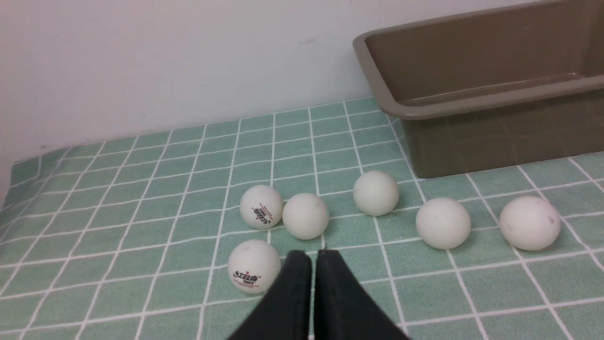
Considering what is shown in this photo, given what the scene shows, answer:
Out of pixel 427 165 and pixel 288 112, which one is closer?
pixel 427 165

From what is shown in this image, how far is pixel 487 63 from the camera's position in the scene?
0.52 meters

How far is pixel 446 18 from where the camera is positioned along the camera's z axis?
499mm

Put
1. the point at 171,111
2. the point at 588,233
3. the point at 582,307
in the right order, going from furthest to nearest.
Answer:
the point at 171,111 > the point at 588,233 > the point at 582,307

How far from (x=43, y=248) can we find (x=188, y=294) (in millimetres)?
170

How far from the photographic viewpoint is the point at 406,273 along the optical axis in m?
0.31

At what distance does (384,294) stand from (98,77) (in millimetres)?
432

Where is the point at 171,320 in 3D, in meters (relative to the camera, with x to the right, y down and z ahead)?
(-0.095, 0.105, 0.309)

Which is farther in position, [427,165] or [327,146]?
[327,146]

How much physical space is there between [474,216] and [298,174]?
0.568ft

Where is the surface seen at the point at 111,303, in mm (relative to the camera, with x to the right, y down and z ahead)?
(-148, 99, 330)

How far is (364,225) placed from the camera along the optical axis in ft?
1.18

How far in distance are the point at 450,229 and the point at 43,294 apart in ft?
1.07

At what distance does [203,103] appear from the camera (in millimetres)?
553

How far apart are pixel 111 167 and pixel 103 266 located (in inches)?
6.74

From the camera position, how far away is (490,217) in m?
0.35

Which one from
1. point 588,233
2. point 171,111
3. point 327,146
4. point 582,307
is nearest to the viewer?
point 582,307

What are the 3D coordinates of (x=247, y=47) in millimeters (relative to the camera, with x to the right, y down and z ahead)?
(-68, -154, 515)

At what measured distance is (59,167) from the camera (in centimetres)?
52.2

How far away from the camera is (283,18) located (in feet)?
1.64

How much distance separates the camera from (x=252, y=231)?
14.76 inches

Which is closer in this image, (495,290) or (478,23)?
(495,290)

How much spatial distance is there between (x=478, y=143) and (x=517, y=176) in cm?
5.1
